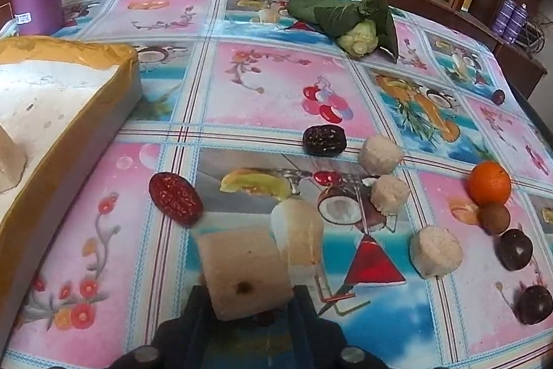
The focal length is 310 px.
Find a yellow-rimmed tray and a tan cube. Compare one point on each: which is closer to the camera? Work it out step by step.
Yellow-rimmed tray: pixel (24, 89), depth ≈ 19.1 cm
Tan cube: pixel (245, 271), depth ≈ 10.1 cm
Comparison: 10.1 < 19.1
Closer: tan cube
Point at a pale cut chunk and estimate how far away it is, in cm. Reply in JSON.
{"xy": [435, 250], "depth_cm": 13.7}
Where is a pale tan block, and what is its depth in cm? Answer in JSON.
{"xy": [381, 156], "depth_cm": 16.9}
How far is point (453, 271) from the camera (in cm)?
14.9
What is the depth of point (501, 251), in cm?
15.5
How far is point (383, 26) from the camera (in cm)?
26.0
